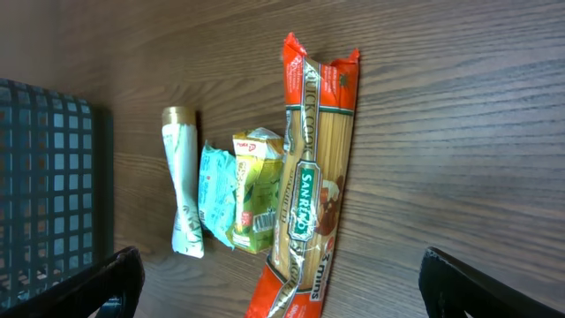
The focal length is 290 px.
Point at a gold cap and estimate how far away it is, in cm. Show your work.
Pixel: (177, 114)
Edge pixels: (161, 115), (194, 115)
Size in the image = 194 - 161 = 33 px
Real size ≈ 4.5 cm
Depth = focal length × real size / size in the image = 290 × 4.5 / 33 = 39.5 cm
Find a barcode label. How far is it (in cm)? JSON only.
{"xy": [263, 220], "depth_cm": 32.5}
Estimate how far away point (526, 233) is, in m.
0.223
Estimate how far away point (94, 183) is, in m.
0.539
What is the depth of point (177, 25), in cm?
46.8
